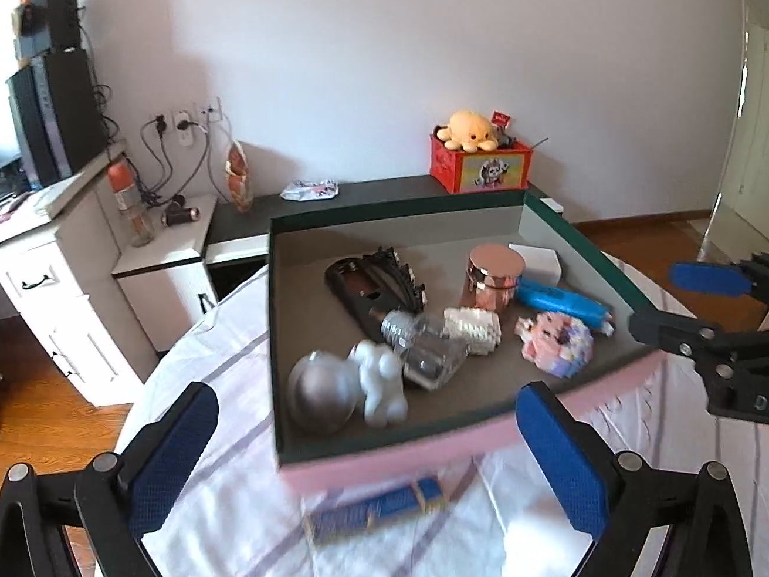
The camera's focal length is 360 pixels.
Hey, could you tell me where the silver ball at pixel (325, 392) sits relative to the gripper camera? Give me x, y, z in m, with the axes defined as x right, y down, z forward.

(-0.022, 0.064, 0.199)

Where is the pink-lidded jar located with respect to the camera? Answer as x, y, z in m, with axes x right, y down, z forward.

(0.097, -0.009, 0.258)

